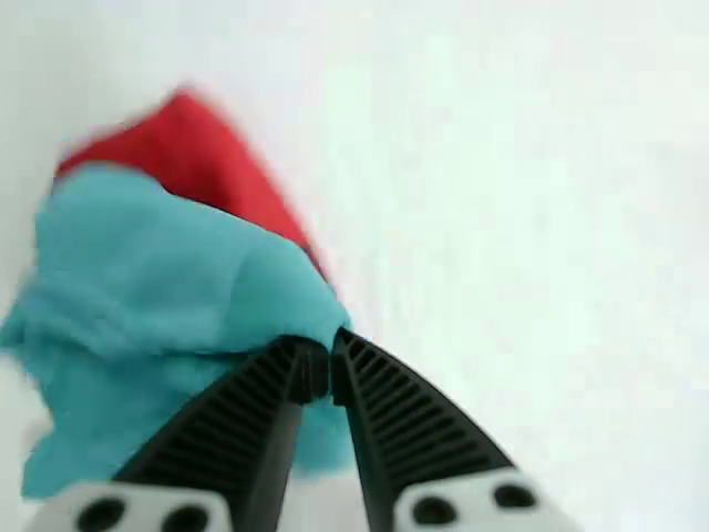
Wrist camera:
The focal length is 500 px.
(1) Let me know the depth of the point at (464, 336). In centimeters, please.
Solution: It's 26.2 centimeters away.
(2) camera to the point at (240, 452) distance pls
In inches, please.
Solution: I'd say 3.3 inches.
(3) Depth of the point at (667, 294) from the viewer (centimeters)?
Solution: 24.1 centimeters, roughly.
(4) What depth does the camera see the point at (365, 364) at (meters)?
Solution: 0.113 meters.
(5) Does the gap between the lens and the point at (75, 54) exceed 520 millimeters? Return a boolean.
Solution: False
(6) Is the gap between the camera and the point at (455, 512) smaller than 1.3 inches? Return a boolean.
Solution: False
